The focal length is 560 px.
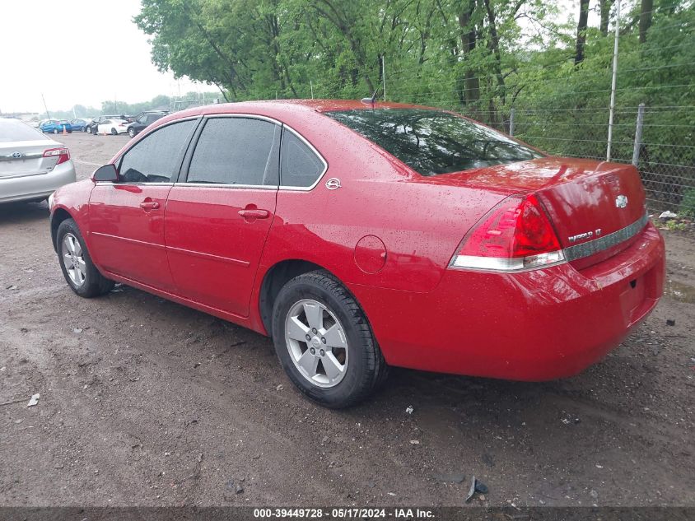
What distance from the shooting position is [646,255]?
288 centimetres

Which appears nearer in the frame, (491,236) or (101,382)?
(491,236)

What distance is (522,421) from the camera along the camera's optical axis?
2949mm

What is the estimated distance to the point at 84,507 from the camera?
2.48m

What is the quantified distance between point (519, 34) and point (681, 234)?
22.8 feet

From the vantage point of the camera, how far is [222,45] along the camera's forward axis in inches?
1036

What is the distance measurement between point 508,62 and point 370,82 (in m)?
4.17

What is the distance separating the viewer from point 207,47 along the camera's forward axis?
88.1ft

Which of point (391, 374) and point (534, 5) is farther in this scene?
point (534, 5)

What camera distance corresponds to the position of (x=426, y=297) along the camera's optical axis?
8.29 ft

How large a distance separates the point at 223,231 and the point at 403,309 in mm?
1379

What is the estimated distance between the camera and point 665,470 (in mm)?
2507

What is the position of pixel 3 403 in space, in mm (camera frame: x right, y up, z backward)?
(-2077, -866, -3402)

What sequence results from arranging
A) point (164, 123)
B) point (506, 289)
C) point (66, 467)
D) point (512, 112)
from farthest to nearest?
point (512, 112)
point (164, 123)
point (66, 467)
point (506, 289)

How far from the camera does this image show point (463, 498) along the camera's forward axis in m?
2.43

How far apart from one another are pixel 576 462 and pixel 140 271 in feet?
10.8

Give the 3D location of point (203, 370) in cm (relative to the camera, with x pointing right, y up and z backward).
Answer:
(-95, -73, -371)

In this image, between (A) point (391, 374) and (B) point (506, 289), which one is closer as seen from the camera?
(B) point (506, 289)

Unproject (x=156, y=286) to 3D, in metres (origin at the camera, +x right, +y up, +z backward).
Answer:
(-1.45, -0.19, -4.27)

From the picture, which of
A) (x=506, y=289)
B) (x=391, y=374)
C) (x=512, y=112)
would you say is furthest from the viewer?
(x=512, y=112)

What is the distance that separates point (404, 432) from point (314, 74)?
16212 millimetres

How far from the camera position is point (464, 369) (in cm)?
257

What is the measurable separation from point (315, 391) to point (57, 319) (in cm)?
278
